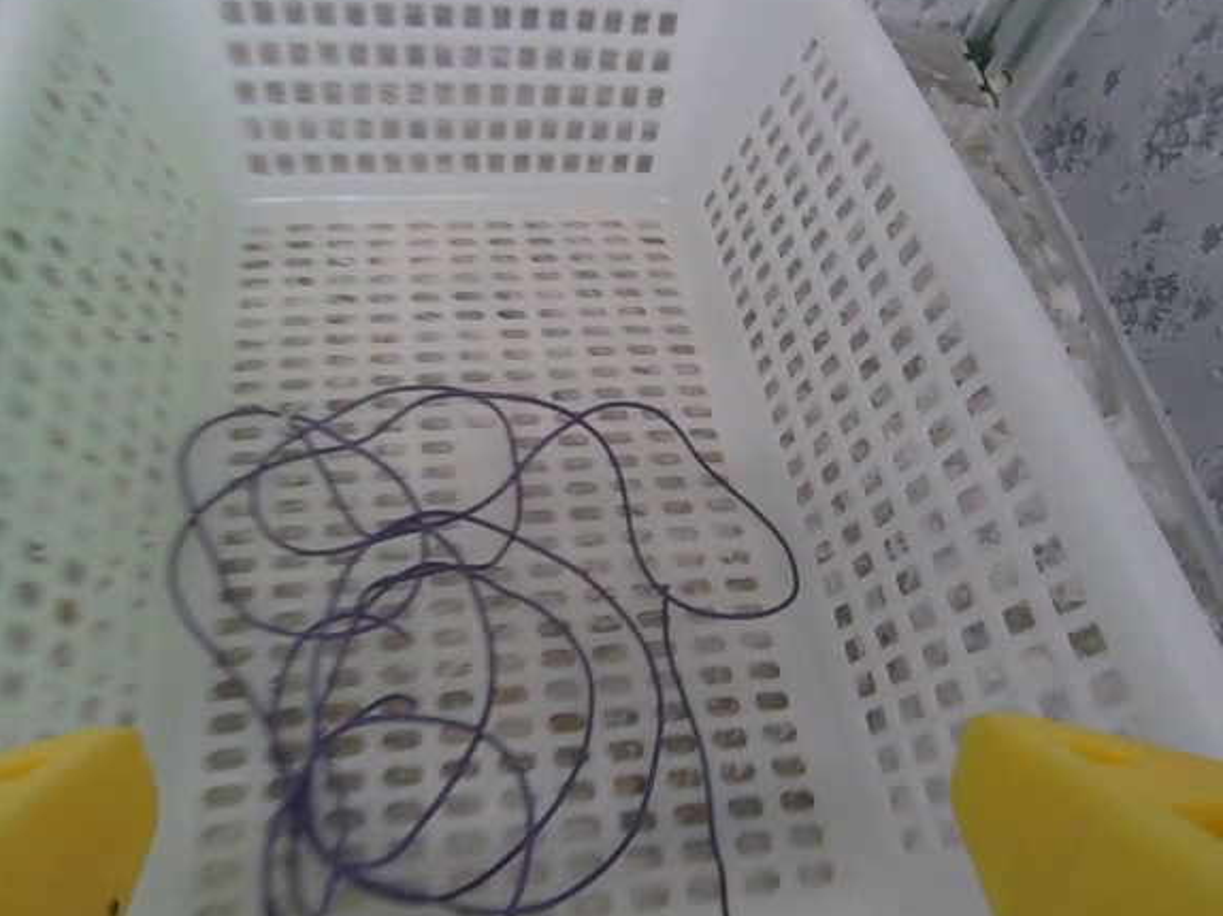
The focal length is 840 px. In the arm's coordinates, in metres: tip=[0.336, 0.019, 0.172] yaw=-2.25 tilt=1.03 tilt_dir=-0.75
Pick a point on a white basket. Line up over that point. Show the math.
White basket: pixel (269, 169)
Spot straight below the gripper: (494, 893)
Offset right in the picture ≈ -0.092 m
Offset up in the picture ≈ 0.249 m
Picture right, in the arm's axes = (cos(yaw), sin(yaw)) = (cos(-2.25), sin(-2.25)) = (-0.628, -0.778)
Picture up, in the arm's axes = (-sin(yaw), cos(yaw)) = (0.778, -0.628)
Move = offset right × picture right + offset up × picture up = -0.092 × (-0.628, -0.778) + 0.249 × (0.778, -0.628) = (0.251, -0.085) m
New position = tip + move = (0.336, 0.019) + (0.251, -0.085) = (0.587, -0.066) m
Distance to move = √(0.251² + (-0.085)²) = 0.265 m
Lined up already (within 0.02 m)? 0.265 ≥ 0.02, so no
